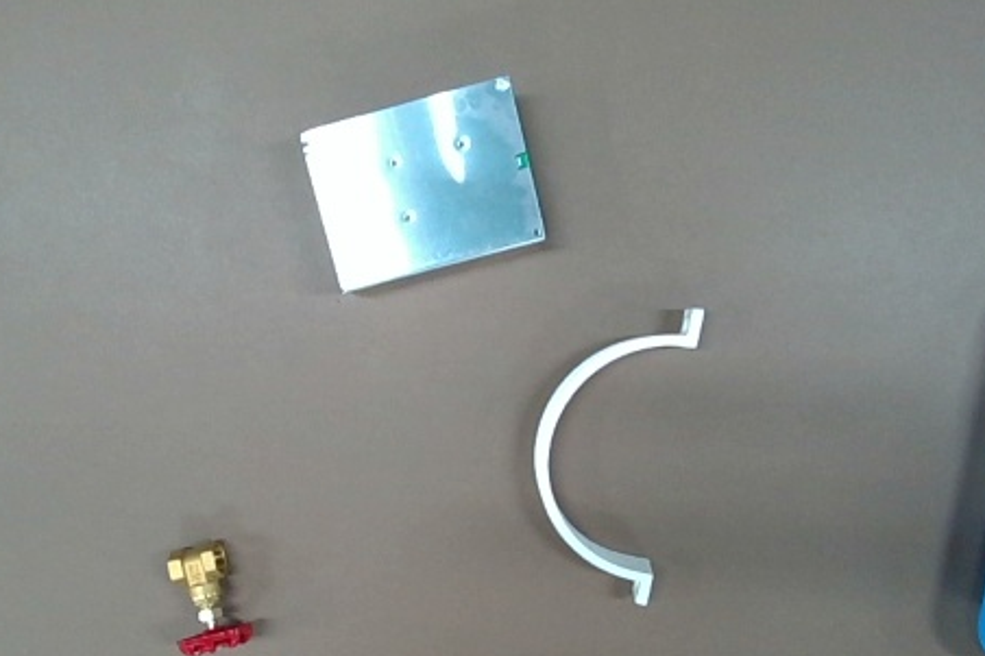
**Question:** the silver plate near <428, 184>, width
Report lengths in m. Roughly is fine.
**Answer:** 0.13 m

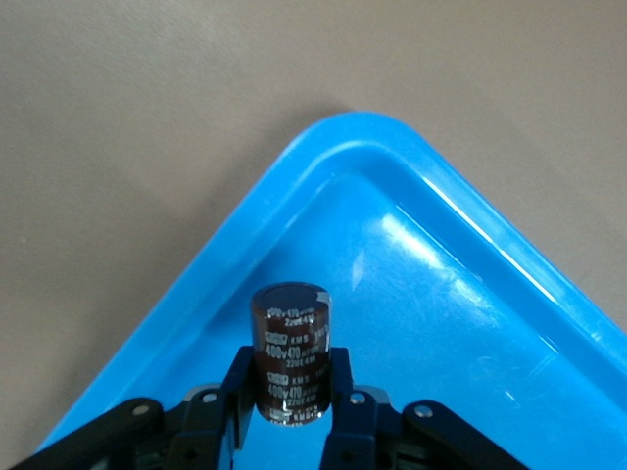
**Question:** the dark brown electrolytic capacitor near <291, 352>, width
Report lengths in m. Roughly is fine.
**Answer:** 0.03 m

